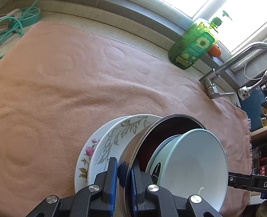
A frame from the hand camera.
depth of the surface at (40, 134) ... 0.168 m
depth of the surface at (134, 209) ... 0.061 m
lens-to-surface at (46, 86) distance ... 0.201 m
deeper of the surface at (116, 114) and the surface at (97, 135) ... the surface at (116, 114)
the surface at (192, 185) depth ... 0.127 m
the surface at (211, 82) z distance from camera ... 0.417 m
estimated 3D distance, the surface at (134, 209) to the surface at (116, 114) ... 0.188 m
